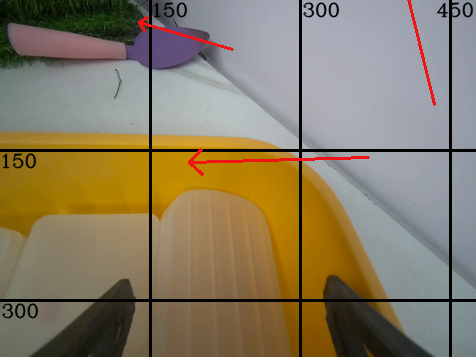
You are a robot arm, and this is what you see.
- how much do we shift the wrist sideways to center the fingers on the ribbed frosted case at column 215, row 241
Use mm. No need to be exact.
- 8 millimeters left
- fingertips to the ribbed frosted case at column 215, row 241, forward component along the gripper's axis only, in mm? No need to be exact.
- approx. 39 millimeters
